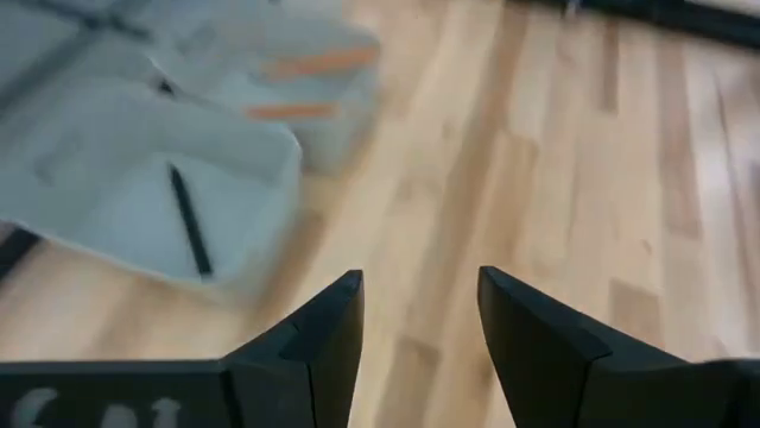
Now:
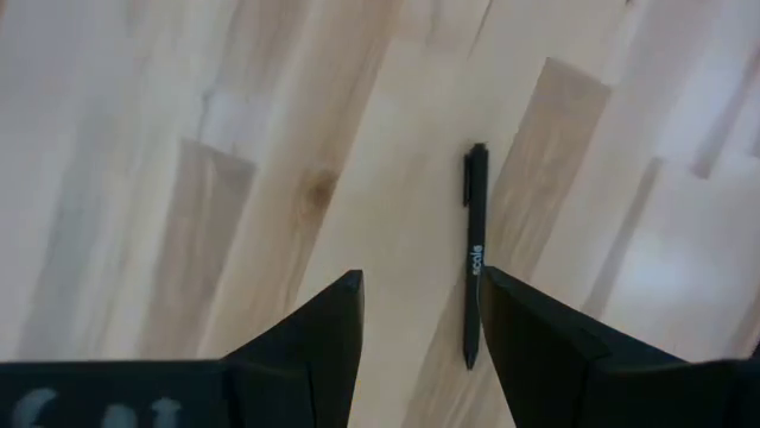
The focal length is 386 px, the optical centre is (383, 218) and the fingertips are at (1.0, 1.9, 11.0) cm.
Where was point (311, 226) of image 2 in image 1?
[482, 392]
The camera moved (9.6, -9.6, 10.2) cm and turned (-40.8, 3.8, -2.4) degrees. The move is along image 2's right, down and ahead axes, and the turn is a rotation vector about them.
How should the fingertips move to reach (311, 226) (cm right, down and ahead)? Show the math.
Same point in image 1: (482, 392)
Lens distortion: small
With the camera's turn undone = (482, 392) rotated by (40.8, -3.8, 2.4) degrees = (449, 106)
Shift in x = 449 - 311 = 138 px
Pixels from centre = 449 - 383 = 66 px
Depth = (focal length · move right - pixels from centre · move ahead) / shift = (386 · 9.6 - 66 · 10.2) / 138 = (3705.6 - 673.2) / 138 = 3032.4 / 138 = 22.0 cm
Right of the camera = (x - centre x) · depth / focal length = (311 - 383) · 22.0 / 386 = -4.1 cm
Down from the camera = (y - centre y) · depth / focal length = (226 - 218) · 22.0 / 386 = 0.5 cm
Offset = (right, down, depth) - fingertips = (-4.1, 0.5, 22.0) - (1.0, 1.9, 11.0) = (-5.1, -1.4, 11.0) cm
Would the fingertips close on that exact spot? no
